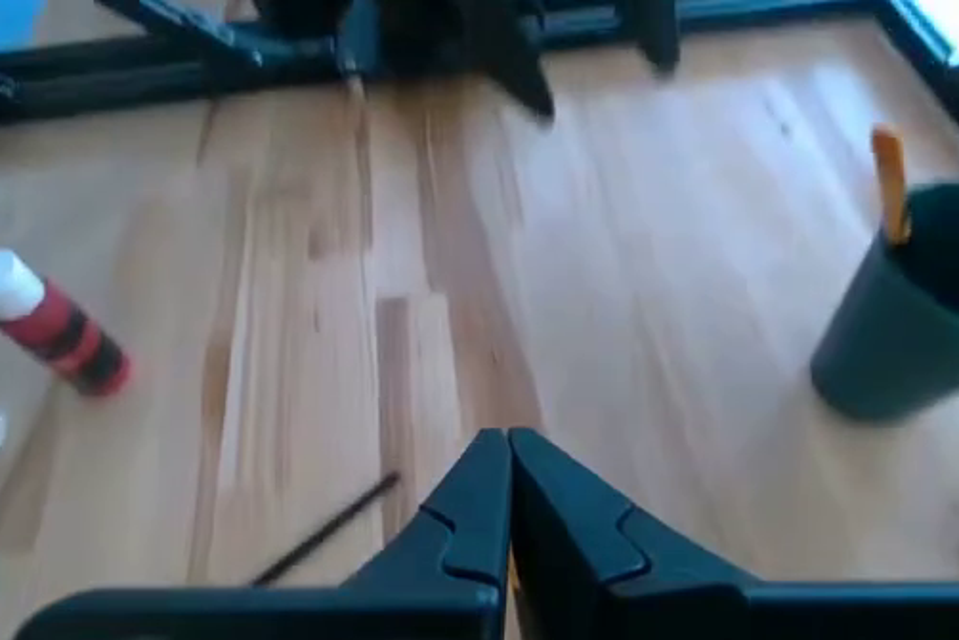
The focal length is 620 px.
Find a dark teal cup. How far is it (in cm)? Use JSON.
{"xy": [910, 362], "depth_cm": 25.9}
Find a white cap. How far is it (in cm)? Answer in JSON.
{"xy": [0, 285], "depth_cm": 28.3}
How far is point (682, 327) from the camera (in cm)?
35.7
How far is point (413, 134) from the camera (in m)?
0.459
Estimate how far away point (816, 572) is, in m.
0.284
